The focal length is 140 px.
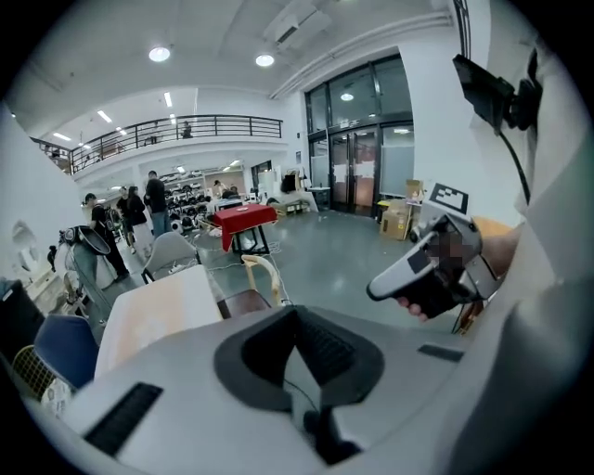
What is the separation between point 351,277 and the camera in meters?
1.615

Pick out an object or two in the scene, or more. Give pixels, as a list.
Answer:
- table (157, 311)

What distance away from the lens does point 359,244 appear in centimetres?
237.2

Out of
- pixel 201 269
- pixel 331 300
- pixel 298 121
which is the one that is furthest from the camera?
pixel 298 121

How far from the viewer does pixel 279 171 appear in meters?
5.582

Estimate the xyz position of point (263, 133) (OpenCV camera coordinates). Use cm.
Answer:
(-122.1, -409.7, 465.3)

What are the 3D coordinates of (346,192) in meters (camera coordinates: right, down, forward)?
(1.642, -1.426, 4.136)

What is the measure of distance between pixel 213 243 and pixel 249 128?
14.719 feet

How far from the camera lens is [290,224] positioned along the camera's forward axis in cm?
367.6

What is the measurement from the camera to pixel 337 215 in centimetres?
413.1

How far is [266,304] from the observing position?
0.807 m

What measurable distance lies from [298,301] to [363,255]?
130.2 centimetres

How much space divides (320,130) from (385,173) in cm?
268.2

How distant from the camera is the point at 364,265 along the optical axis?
1819 mm

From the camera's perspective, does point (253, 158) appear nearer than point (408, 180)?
No

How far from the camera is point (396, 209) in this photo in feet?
7.915

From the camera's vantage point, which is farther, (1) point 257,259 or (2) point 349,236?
(2) point 349,236

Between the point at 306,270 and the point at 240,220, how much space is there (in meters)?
1.063
